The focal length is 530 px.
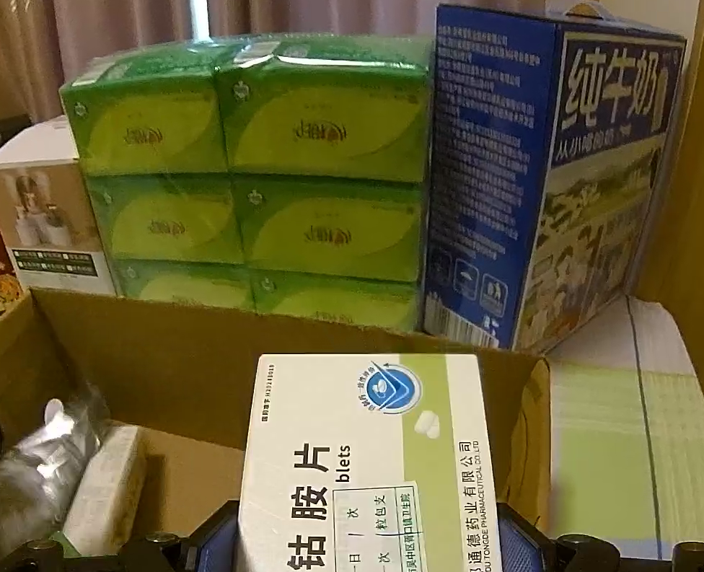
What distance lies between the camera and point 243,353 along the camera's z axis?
0.311m

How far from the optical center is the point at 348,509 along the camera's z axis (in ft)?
0.399

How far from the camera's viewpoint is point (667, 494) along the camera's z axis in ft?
1.069

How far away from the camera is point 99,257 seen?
44.4cm

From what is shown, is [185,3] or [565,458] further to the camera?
[185,3]

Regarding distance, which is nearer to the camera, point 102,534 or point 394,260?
point 102,534

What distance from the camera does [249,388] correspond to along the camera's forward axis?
12.92 inches

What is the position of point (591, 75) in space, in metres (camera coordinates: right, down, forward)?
(0.148, -0.139, 0.301)

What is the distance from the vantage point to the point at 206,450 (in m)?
0.371

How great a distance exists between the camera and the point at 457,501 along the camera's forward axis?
0.122 meters

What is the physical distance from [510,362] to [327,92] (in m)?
0.195

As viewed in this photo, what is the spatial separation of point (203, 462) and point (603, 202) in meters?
0.362

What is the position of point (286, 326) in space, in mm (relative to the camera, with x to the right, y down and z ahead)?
(-36, 21, 290)

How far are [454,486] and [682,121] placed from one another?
0.450 m

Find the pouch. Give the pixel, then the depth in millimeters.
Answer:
(30, 469), 296 millimeters

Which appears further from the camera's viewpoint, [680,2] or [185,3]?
[185,3]

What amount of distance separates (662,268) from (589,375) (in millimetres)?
168

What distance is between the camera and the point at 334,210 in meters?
0.376
